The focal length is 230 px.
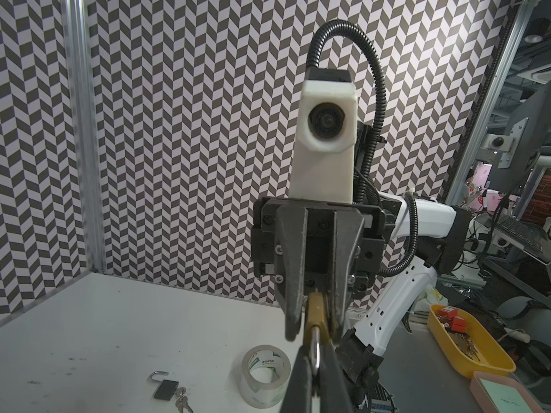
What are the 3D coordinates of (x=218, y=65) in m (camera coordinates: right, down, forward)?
(-0.135, -0.331, 0.647)

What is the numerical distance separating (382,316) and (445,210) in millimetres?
218

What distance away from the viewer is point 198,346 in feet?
1.80

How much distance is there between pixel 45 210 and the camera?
0.65 m

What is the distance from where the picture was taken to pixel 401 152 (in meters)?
0.63

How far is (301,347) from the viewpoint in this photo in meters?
0.09

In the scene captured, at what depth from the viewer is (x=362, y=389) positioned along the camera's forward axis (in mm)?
409

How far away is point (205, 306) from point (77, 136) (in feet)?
1.75

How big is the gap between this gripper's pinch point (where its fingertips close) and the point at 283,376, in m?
0.45

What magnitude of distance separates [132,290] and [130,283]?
0.122 ft

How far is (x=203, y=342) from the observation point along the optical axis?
0.56 meters

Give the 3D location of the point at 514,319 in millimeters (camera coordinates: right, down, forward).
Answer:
(1038, 454, 826)

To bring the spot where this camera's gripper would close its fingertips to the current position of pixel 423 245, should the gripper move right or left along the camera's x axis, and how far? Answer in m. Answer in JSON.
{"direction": "right", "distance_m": 0.274}

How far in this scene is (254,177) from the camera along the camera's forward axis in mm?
706

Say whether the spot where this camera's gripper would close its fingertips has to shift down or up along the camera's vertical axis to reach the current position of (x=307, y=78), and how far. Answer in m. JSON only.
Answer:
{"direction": "up", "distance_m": 0.130}

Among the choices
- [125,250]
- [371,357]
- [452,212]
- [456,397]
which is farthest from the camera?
[125,250]

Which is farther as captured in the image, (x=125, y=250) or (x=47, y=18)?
(x=125, y=250)

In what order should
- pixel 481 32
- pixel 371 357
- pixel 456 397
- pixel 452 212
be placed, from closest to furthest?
pixel 452 212
pixel 371 357
pixel 456 397
pixel 481 32

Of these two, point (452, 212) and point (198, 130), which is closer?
point (452, 212)

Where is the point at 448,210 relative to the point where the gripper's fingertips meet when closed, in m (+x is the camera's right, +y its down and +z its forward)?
(0.284, -0.054, 0.271)

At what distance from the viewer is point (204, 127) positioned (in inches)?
27.12

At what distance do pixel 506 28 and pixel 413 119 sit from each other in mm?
287

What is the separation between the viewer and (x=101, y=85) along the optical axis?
2.268ft

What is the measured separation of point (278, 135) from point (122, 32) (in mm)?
426

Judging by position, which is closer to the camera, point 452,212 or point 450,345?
point 452,212

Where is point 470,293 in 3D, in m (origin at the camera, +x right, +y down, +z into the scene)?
(0.980, 0.405, 1.004)

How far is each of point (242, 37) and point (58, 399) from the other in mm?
779
